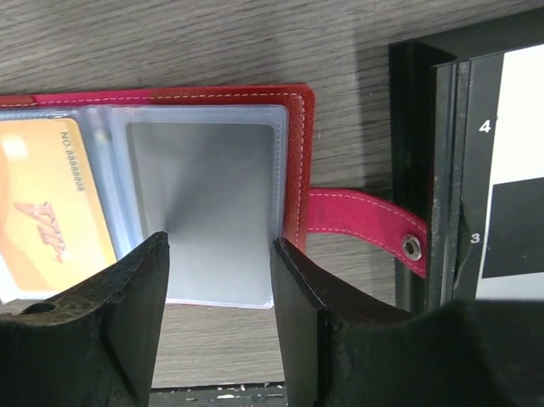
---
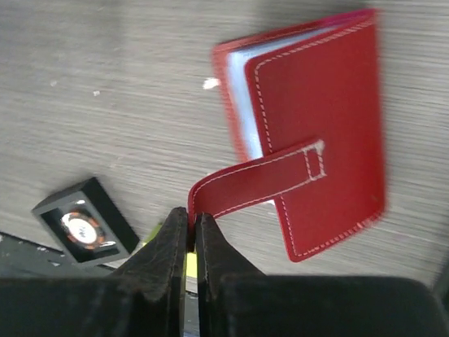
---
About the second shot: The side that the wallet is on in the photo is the right.
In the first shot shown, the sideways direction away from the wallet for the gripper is right.
